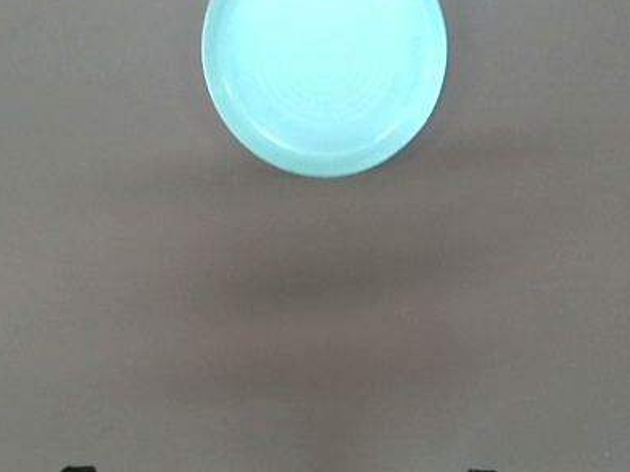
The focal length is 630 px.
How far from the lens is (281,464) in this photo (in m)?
0.607

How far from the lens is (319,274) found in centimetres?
54.2

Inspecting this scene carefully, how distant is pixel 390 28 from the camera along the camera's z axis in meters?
0.471

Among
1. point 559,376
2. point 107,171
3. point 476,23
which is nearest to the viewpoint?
point 476,23

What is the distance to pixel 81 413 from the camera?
1.950 ft

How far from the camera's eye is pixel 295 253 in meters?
0.537

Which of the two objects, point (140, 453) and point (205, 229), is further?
point (140, 453)

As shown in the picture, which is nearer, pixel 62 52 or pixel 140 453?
pixel 62 52

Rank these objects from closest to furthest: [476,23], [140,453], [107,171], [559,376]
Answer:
[476,23]
[107,171]
[559,376]
[140,453]

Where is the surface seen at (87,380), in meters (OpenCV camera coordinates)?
(-0.212, 0.136, 0.582)

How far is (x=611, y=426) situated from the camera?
0.578 m

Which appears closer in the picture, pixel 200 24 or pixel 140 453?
pixel 200 24

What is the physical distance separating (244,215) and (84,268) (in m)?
0.151

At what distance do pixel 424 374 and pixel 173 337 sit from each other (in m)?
0.232

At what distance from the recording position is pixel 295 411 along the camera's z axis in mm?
586

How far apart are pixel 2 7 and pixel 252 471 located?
462mm

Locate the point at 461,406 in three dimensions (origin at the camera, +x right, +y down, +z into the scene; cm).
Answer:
(13.7, 15.9, 57.7)

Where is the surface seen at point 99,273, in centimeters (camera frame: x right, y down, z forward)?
(-19.0, 3.3, 55.0)

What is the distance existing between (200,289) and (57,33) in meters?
0.236

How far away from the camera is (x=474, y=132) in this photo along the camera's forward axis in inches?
19.62

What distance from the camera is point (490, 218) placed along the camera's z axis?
1.707ft

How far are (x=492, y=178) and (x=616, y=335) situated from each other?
7.42 inches

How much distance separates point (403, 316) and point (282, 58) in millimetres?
242
